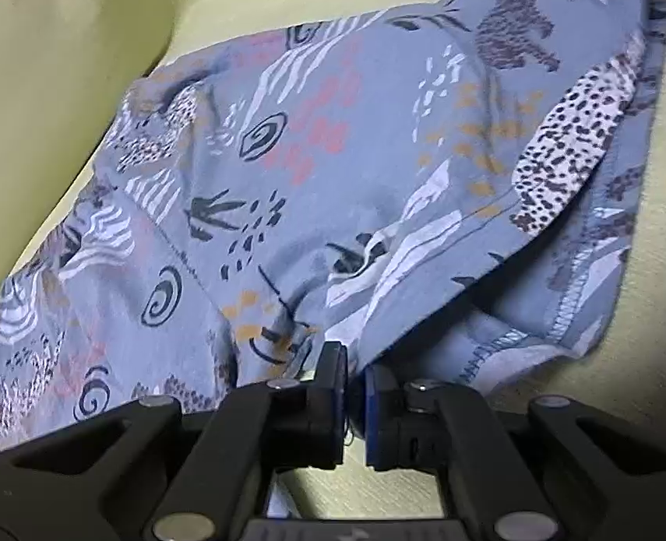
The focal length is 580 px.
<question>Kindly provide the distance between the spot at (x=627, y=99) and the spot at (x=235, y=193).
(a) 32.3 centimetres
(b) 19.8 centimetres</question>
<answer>b</answer>
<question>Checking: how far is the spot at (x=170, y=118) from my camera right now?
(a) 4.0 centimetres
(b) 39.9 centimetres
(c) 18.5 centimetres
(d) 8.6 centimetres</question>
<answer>b</answer>
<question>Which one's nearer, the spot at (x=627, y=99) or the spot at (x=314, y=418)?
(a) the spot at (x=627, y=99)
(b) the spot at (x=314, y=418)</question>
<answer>b</answer>
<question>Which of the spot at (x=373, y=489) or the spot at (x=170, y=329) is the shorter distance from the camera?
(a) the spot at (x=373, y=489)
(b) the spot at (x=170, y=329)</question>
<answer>a</answer>
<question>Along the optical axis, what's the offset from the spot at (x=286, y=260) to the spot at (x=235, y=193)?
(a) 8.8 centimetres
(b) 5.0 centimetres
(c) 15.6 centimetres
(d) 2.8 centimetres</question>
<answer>b</answer>
